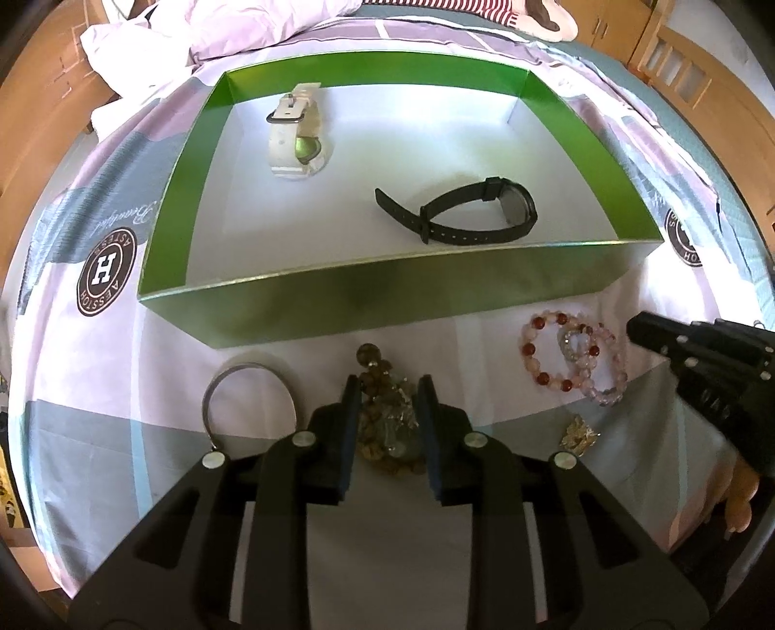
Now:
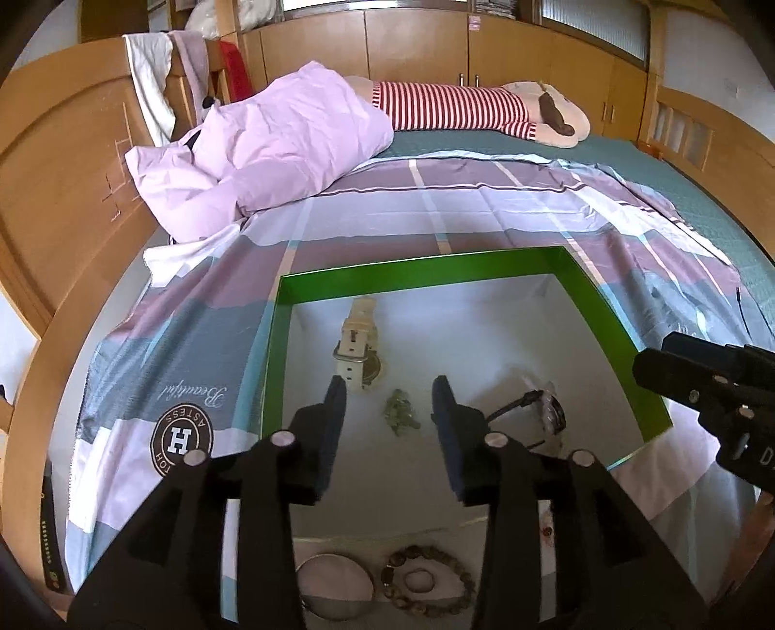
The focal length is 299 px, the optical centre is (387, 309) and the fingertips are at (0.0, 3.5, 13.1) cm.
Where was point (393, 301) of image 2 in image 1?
[344, 101]
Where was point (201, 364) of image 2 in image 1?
[134, 189]
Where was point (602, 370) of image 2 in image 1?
[579, 189]
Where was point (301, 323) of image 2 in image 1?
[240, 127]
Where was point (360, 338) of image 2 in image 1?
[297, 104]
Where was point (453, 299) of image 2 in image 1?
[412, 109]
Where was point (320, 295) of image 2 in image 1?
[264, 90]
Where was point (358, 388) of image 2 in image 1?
[293, 160]
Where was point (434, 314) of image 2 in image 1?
[389, 120]
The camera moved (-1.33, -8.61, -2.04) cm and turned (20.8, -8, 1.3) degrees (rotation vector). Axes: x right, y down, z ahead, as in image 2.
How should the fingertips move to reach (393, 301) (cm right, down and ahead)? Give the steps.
Match in image 1: (344, 101)
Lens distortion: too large to triangulate
Depth: about 28.1 cm
Right of the camera = (x - centre x) * depth / focal length = (393 - 387) * 28.1 / 299 = 0.6 cm
Down from the camera = (y - centre y) * depth / focal length = (301 - 309) * 28.1 / 299 = -0.8 cm
From the fingertips = (right, down, depth) - fingertips = (0.6, -0.8, 28.1) - (0.0, 3.5, 13.1) = (0.6, -4.3, 15.0) cm
Would the fingertips close on that exact spot? no
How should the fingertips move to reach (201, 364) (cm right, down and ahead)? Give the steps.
Match in image 1: (134, 189)
Lens distortion: too large to triangulate
Depth: about 26.8 cm
Right of the camera: about -19.7 cm
Down from the camera: about 5.9 cm
From the fingertips = (right, down, depth) - fingertips = (-19.7, 5.9, 26.8) - (0.0, 3.5, 13.1) = (-19.7, 2.4, 13.7) cm
Would the fingertips close on that exact spot? no
